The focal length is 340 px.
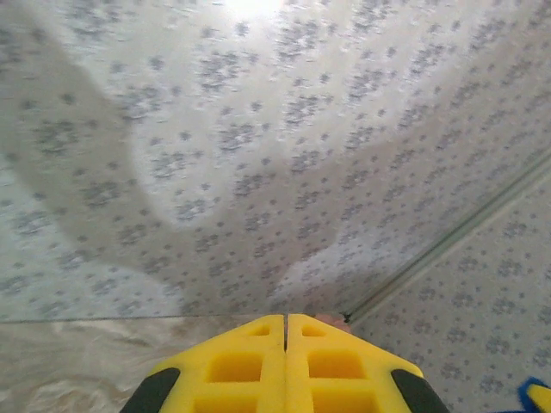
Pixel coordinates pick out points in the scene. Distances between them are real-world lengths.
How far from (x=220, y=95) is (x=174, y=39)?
2.90 inches

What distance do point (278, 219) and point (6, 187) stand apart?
35.6 cm

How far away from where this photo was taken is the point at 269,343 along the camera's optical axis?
73 mm

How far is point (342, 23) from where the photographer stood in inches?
13.69

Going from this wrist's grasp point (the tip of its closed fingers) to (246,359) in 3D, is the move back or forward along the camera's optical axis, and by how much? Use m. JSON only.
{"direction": "back", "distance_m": 0.022}

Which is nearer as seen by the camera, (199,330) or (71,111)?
(71,111)

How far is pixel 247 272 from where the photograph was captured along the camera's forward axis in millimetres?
649

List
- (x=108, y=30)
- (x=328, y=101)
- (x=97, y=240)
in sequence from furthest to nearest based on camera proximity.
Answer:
(x=97, y=240), (x=328, y=101), (x=108, y=30)

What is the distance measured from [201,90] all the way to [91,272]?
327 mm

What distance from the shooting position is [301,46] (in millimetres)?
351

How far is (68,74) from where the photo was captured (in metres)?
0.294

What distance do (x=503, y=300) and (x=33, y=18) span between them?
2.986 feet

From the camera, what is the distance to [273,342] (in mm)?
73

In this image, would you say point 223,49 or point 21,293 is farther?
point 21,293

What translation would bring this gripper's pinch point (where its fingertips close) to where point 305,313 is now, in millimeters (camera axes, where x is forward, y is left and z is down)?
(822, -68, 254)

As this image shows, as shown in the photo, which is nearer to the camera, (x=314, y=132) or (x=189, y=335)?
(x=314, y=132)

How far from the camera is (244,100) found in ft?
1.230

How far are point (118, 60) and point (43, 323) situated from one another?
1.500ft

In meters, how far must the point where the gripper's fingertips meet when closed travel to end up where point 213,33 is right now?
0.300

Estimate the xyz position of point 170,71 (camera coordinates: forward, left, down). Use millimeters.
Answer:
(324, 105, -130)

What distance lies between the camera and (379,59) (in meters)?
0.398

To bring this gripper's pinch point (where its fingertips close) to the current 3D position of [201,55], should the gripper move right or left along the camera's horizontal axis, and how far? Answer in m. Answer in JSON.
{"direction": "left", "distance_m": 0.076}

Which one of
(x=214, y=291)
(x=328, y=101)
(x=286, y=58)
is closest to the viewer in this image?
(x=286, y=58)

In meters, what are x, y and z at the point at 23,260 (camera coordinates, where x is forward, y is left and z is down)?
(0.431, 0.330, 0.069)

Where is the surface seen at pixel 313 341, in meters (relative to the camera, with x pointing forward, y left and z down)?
(0.073, -0.007, 0.029)

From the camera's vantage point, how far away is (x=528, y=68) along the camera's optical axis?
502 millimetres
